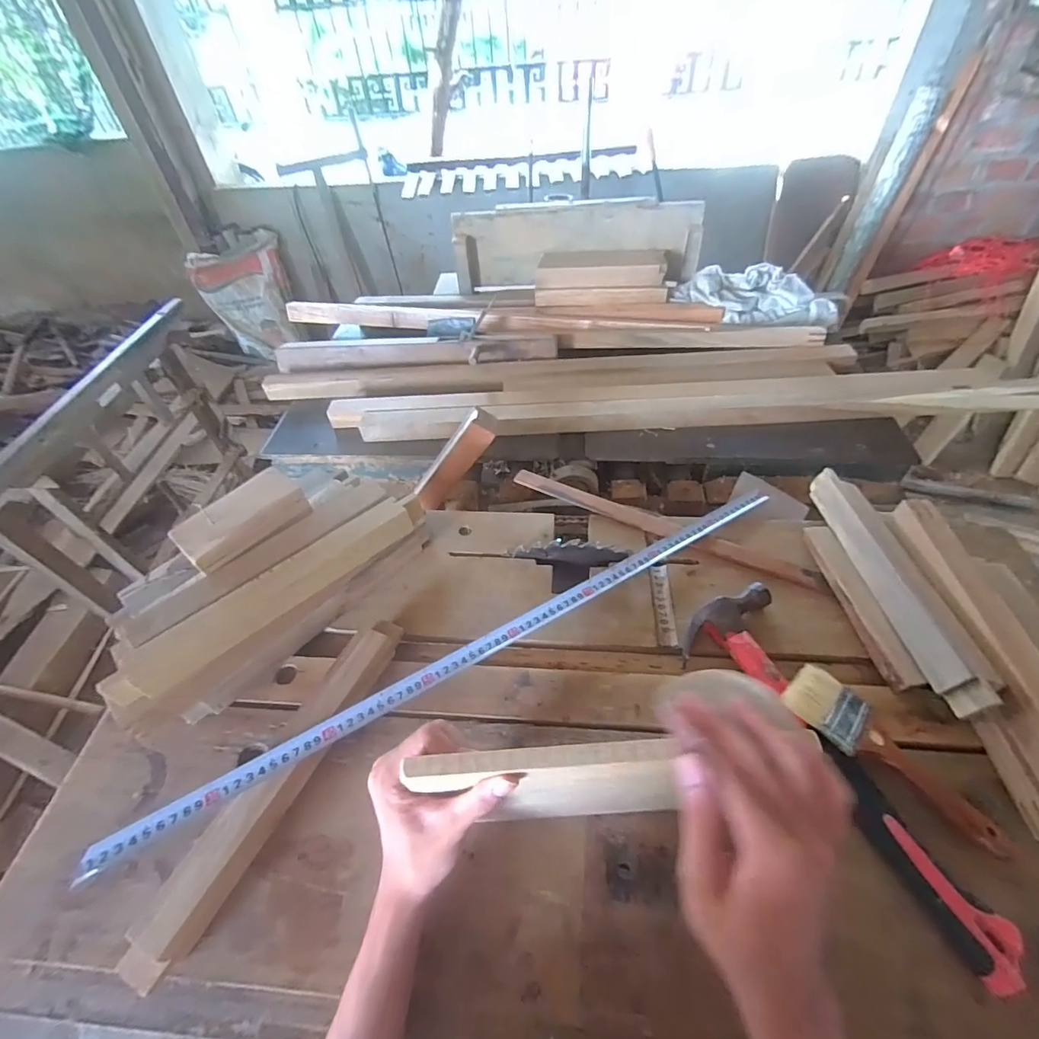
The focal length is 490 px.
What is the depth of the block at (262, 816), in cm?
44.2
